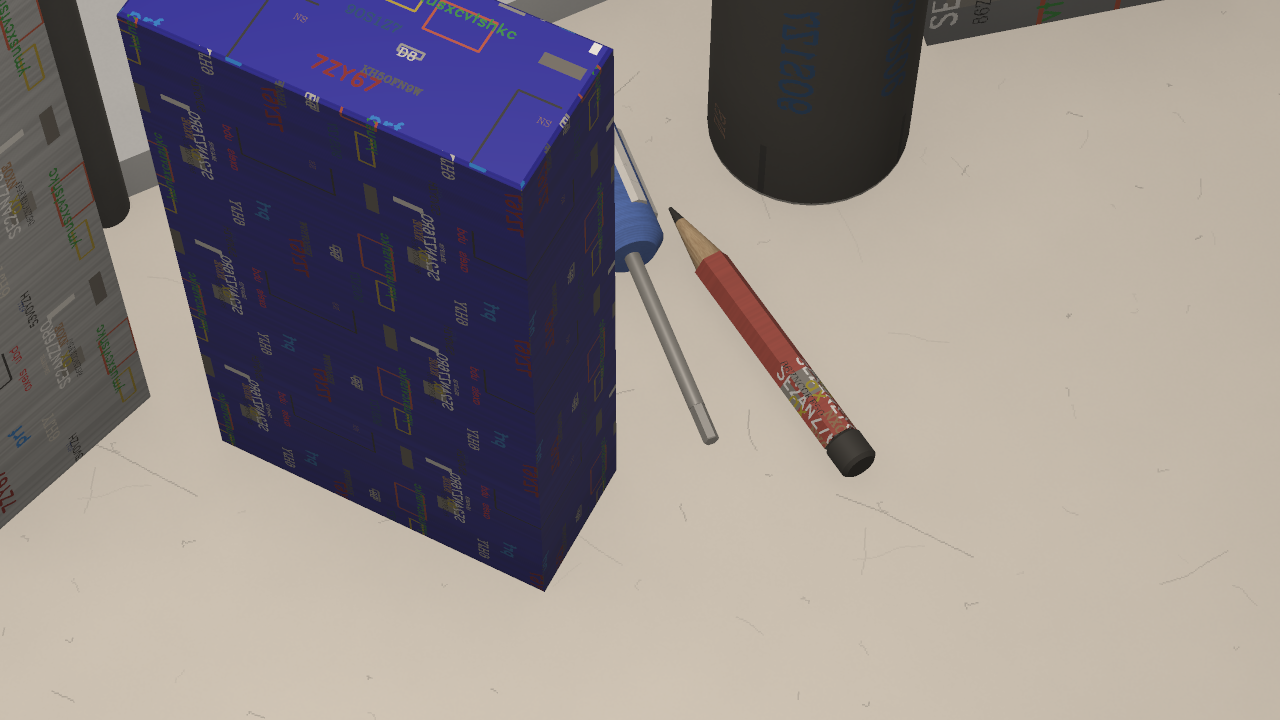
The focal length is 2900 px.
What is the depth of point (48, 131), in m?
0.62
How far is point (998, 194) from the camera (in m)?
0.76
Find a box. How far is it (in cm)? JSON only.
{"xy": [398, 252], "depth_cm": 59.2}
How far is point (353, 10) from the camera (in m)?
0.57
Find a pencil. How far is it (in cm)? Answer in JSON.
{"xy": [777, 353], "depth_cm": 72.0}
